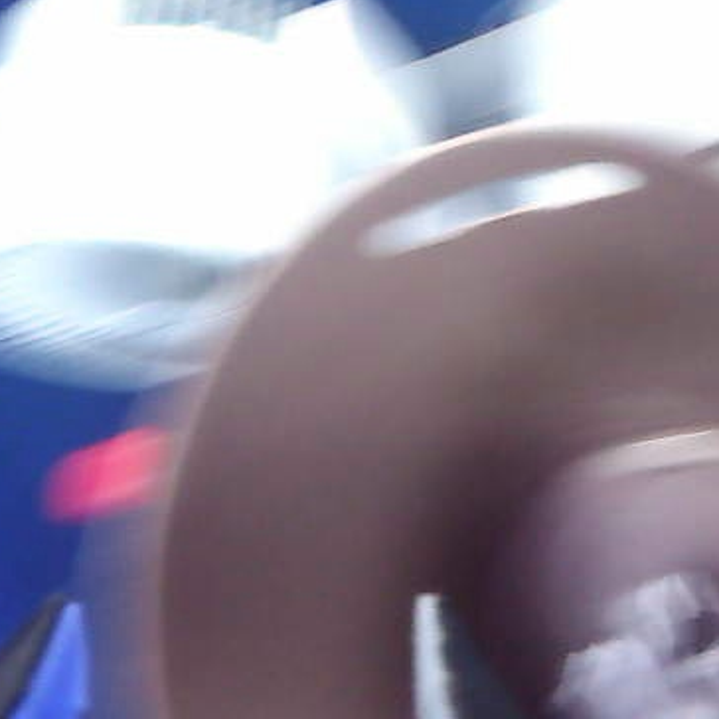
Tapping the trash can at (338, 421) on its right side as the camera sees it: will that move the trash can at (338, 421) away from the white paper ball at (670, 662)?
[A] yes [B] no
[A]
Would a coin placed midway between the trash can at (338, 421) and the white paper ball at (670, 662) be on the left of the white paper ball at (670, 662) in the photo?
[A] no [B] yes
[B]
